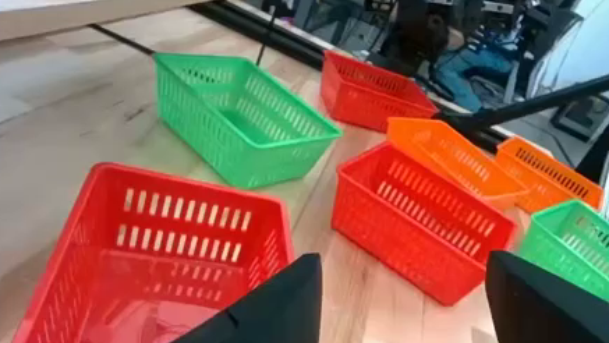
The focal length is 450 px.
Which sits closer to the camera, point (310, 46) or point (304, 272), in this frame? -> point (304, 272)
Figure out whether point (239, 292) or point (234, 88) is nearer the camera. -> point (239, 292)
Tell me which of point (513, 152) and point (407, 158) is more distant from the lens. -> point (513, 152)
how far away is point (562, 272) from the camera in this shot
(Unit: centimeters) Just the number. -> 41.2
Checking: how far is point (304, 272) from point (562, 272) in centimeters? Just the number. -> 41.6
